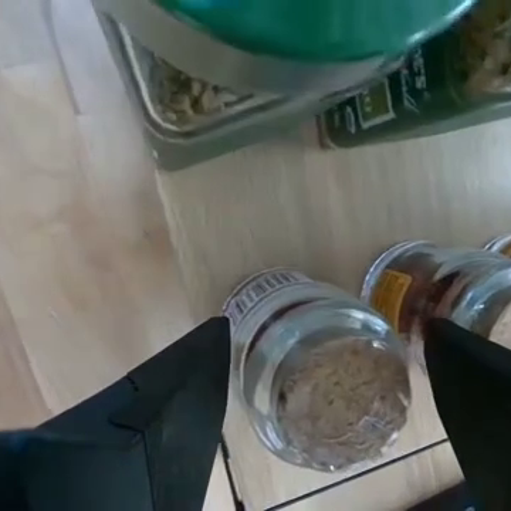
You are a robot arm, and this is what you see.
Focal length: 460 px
Q1. State the lateral offset of the jar at (503, 297) with respect to the gripper tips. (Unit: cm)
A1. 4.5 centimetres to the right

Q2. wrist cam: the jar at (503, 297) above or below the jaws' center line, how far
(Unit: cm)
A2. 0.5 centimetres up

Q3. Looking down the gripper's axis, how far ahead of the tips is the jar at (503, 297)? (Unit: cm)
A3. ~1.1 centimetres

